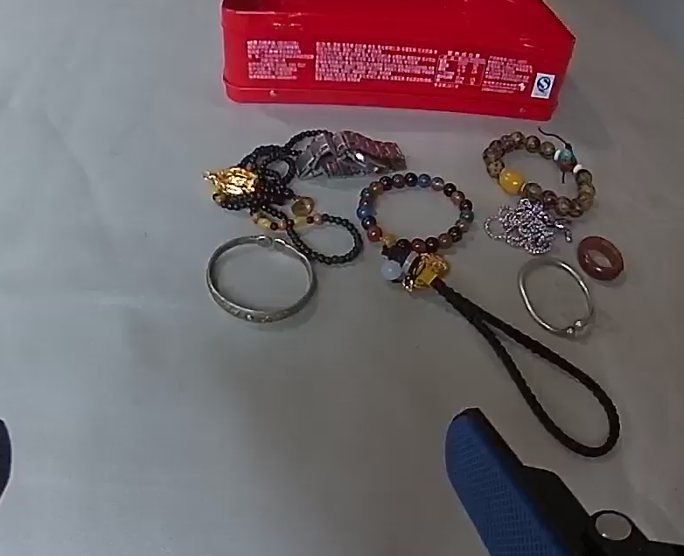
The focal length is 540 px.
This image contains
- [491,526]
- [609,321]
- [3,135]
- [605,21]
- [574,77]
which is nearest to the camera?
[491,526]

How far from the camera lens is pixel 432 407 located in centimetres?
21.6

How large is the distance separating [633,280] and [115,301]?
28.0 centimetres

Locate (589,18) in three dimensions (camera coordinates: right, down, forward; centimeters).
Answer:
(32.6, -31.0, 56.6)

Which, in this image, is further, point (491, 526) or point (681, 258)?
point (681, 258)

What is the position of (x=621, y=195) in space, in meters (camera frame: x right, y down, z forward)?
(0.195, -0.053, 0.331)

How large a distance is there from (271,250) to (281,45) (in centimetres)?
14.4

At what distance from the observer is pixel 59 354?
0.207 meters

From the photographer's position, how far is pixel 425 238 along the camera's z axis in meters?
0.281

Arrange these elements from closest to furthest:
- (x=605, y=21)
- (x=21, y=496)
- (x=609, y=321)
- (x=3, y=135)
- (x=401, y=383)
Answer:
1. (x=21, y=496)
2. (x=401, y=383)
3. (x=609, y=321)
4. (x=3, y=135)
5. (x=605, y=21)

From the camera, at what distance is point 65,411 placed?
191mm

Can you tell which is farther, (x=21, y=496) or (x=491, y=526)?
(x=21, y=496)

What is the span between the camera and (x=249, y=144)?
315 mm

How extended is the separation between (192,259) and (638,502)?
0.237 m

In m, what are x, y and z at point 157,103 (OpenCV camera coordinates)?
(-0.123, -0.119, 0.336)

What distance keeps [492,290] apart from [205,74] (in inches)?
10.00

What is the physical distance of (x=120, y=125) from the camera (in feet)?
1.038

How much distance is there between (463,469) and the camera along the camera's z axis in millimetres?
106

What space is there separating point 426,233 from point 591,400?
0.121 meters

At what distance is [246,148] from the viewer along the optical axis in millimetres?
313

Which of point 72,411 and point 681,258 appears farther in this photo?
point 681,258

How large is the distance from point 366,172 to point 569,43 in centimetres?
18.1

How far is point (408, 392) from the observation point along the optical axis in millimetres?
220
